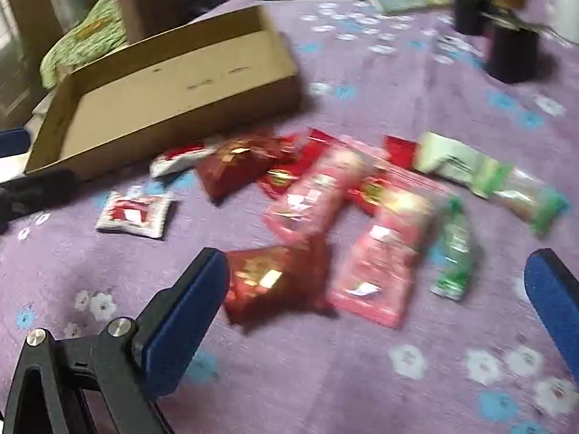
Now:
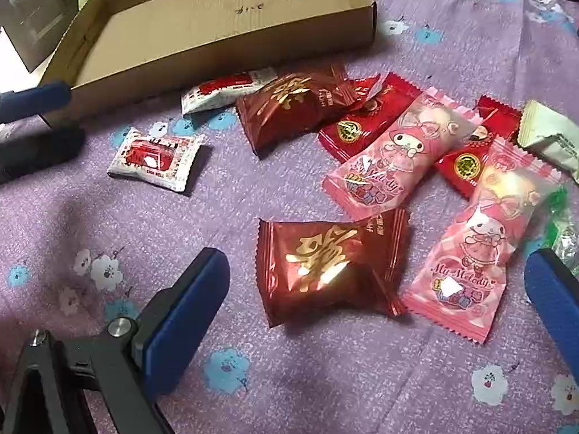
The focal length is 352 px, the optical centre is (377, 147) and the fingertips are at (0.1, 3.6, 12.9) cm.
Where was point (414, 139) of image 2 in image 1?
[329, 178]
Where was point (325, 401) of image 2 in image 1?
[276, 383]
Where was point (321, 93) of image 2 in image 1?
[258, 151]
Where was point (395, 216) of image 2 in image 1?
[316, 236]
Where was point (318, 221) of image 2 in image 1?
[261, 247]
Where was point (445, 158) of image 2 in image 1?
[355, 188]
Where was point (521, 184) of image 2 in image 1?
[416, 200]
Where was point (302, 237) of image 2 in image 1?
[248, 259]
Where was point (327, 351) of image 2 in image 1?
[275, 343]
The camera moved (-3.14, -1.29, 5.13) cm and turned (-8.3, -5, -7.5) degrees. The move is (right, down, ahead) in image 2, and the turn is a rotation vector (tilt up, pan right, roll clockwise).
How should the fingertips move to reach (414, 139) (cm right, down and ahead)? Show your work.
Same point in image 1: (329, 178)
Lens distortion: small
Corrected for the turn = (329, 178) rotated by (8.3, 5, 7.5) degrees = (360, 123)
Disparity in x = 360 - 414 = -54 px
Pixels from centre = 360 - 377 = -17 px
Depth = (focal length · move right - pixels from centre · move ahead) / disparity = (352 · (-3.14) - (-17) · 5.13) / (-54) = (-1105.28 - (-87.21)) / (-54) = -1018.07 / (-54) = 18.9 cm
Right of the camera = (x - centre x) · depth / focal length = (414 - 377) · 18.9 / 352 = 2.0 cm
Down from the camera = (y - centre y) · depth / focal length = (139 - 147) · 18.9 / 352 = -0.4 cm
Offset = (right, down, depth) - fingertips = (2.0, -0.4, 18.9) - (0.1, 3.6, 12.9) = (1.9, -4.0, 6.0) cm
Would the fingertips close on that exact spot? no
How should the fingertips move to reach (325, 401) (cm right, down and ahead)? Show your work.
Same point in image 1: (276, 383)
Lens distortion: noticeable, but triangulation still works here
Corrected for the turn = (276, 383) rotated by (8.3, 5, 7.5) degrees = (291, 300)
Disparity in y = 300 - 401 = -101 px
Pixels from centre = 300 - 147 = 153 px
Depth = (focal length · move down - pixels from centre · move ahead) / disparity = (352 · (-1.29) - 153 · 5.13) / (-101) = (-454.08 - 784.89) / (-101) = -1238.97 / (-101) = 12.3 cm
Right of the camera ≈ -2.3 cm
Down from the camera ≈ 11.1 cm
Offset = (right, down, depth) - fingertips = (-2.3, 11.1, 12.3) - (0.1, 3.6, 12.9) = (-2.4, 7.5, -0.6) cm
Would the fingertips close on that exact spot? no
